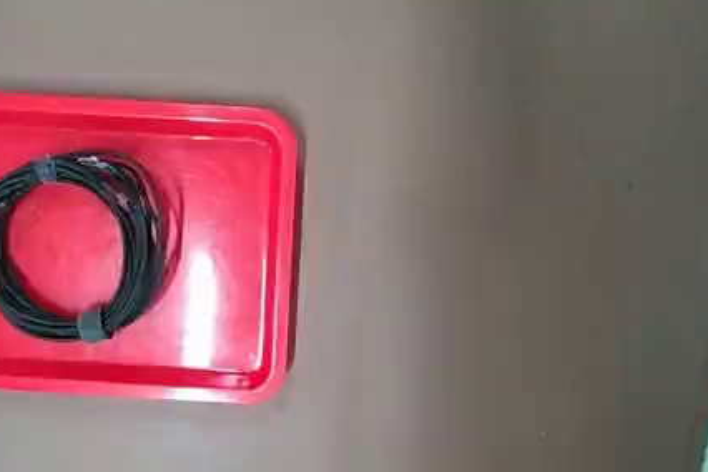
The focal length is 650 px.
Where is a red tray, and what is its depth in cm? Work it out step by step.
Position in the image: (238, 248)
Endpoints: (97, 394), (112, 99)
Apparent span = sqrt((112 - 97)^2 + (394 - 99)^2) = 295 px
Actual span: about 26.9 cm
Depth = focal length * actual span / apparent span = 650 * 26.9 / 295 = 59.3 cm
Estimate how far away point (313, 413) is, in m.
0.631
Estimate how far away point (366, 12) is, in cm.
56.7
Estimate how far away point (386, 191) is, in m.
0.593
